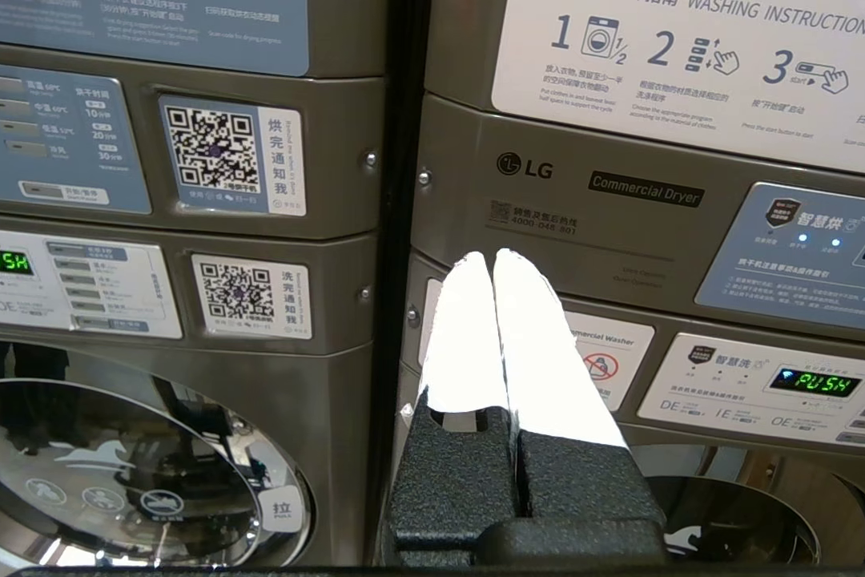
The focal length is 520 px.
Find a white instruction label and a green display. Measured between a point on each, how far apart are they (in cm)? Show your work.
White instruction label: pixel (251, 291), depth ≈ 46.4 cm
Green display: pixel (832, 385), depth ≈ 44.3 cm
Difference across the image ≈ 51.1 cm
Depth difference = 46.4 − 44.3 = 2.1 cm
Straight-line distance = √(difference across the image² + depth difference²) = √(51.1² + 2.1²) = 51.1 cm
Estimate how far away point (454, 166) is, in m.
0.374
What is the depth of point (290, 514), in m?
0.682
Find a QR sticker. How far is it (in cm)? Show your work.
Location: (212, 139)
Edge pixels: (171, 144), (256, 154)
Span in the image = √((256 − 171)² + (154 − 144)²) = 86 px
Physical span ≈ 6.2 cm
Distance from the camera = focal length × physical span ÷ span in the image = 520 × 6.2 ÷ 86 = 37.5 cm
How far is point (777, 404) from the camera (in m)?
0.460
